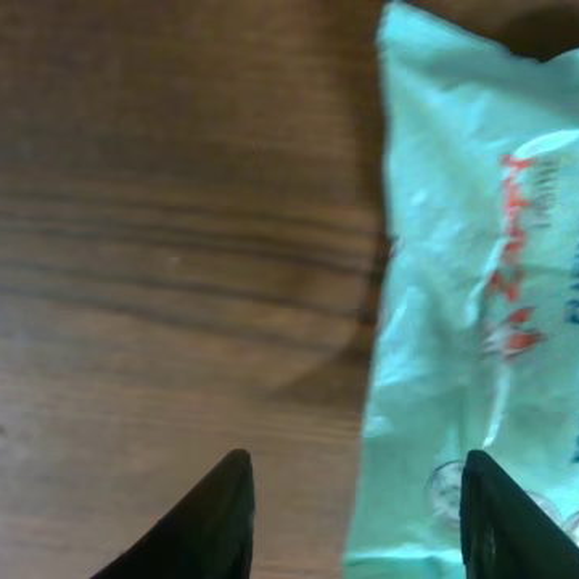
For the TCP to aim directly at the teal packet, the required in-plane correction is 4.5 cm to the right and 4.8 cm up.
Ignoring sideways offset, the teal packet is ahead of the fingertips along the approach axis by 3.7 cm.
